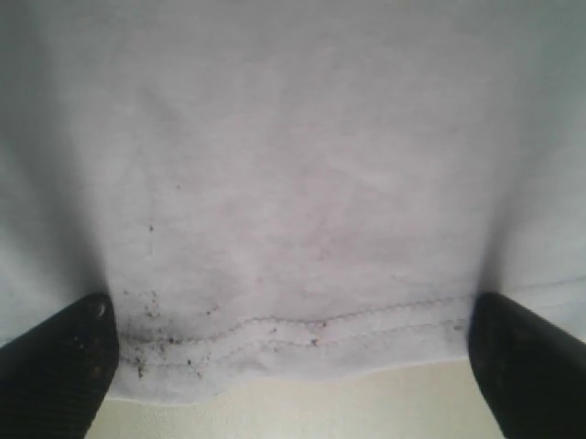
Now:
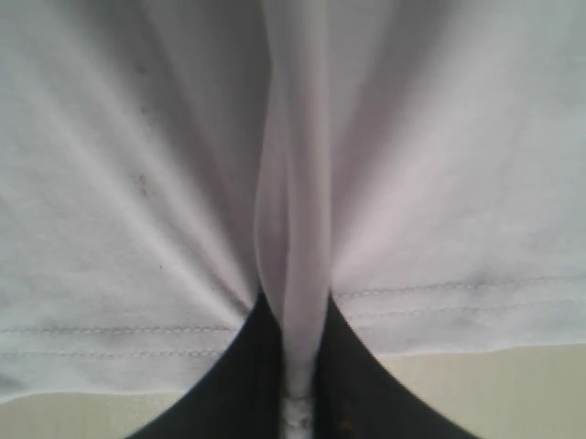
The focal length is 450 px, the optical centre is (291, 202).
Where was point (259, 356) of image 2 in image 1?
on the gripper
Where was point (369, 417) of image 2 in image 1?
on the gripper
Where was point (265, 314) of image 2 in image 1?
on the gripper
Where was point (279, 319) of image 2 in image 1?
on the gripper
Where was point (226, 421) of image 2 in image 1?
on the gripper
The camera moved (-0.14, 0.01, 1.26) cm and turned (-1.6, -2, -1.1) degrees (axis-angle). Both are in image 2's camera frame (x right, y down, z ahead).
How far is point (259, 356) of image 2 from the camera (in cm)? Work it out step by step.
Same point in image 1: it moves with the camera, so can't triangulate
Depth: about 8.5 cm
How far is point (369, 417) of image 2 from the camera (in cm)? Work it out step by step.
Same point in image 1: it moves with the camera, so can't triangulate
Depth: about 6.5 cm
